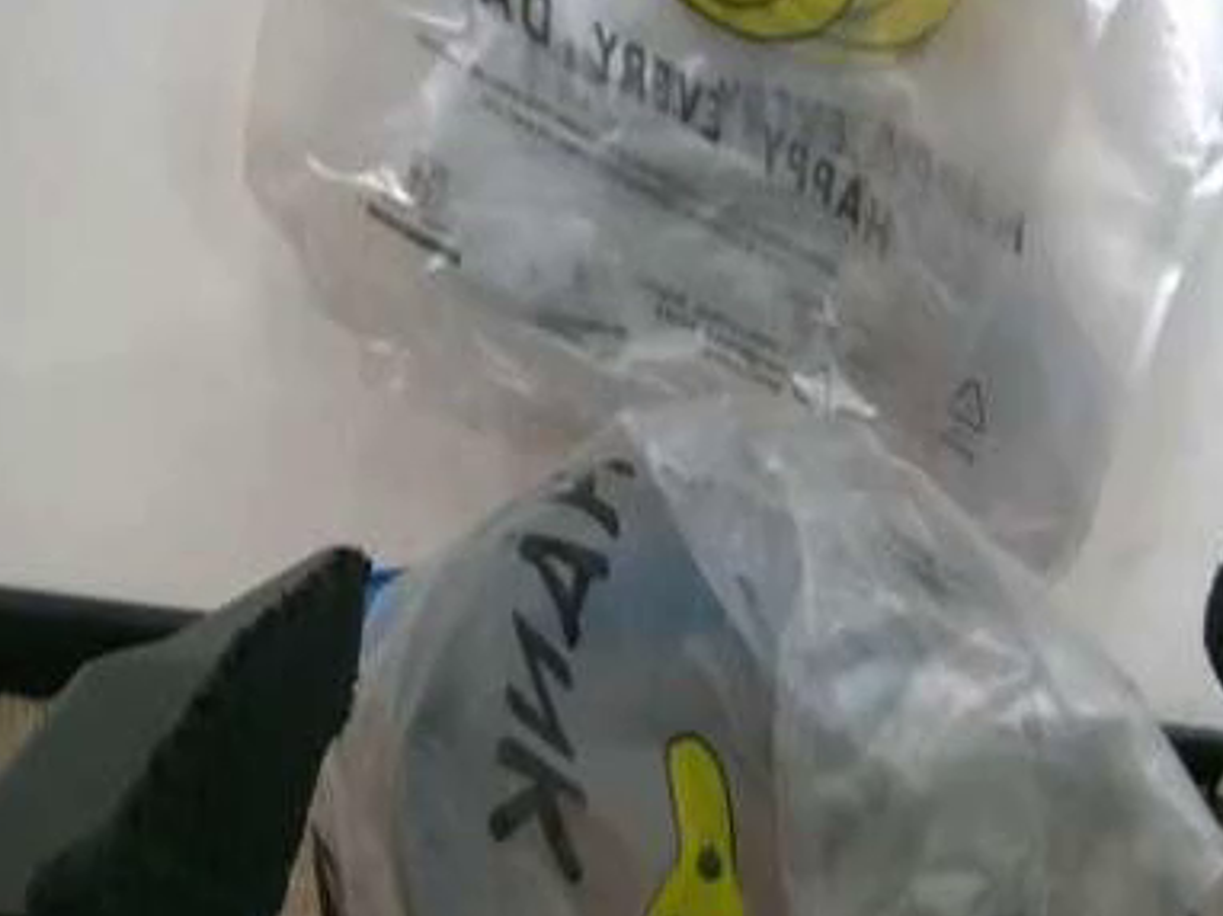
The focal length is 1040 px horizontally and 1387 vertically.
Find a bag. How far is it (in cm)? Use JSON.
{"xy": [837, 110], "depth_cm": 44.0}
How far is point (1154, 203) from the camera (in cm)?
37.8
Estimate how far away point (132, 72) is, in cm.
41.0
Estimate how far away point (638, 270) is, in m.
0.428
